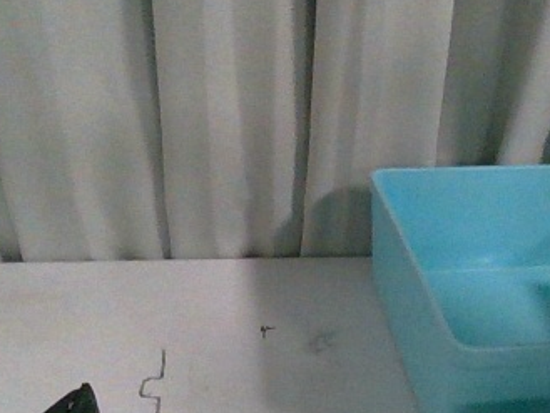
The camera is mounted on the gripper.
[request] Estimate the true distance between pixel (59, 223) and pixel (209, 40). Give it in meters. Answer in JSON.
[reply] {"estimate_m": 0.214}
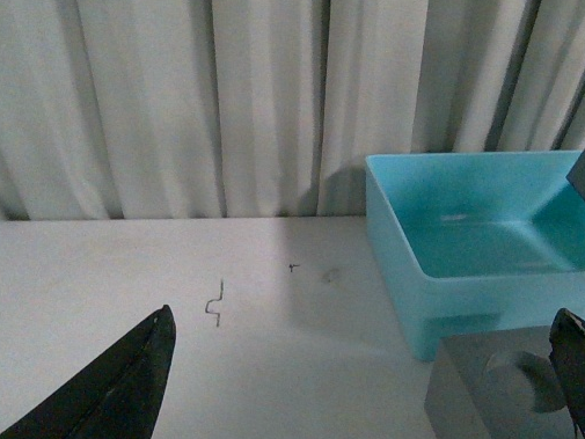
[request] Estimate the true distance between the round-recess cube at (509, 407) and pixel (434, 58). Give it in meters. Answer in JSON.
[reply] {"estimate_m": 0.386}
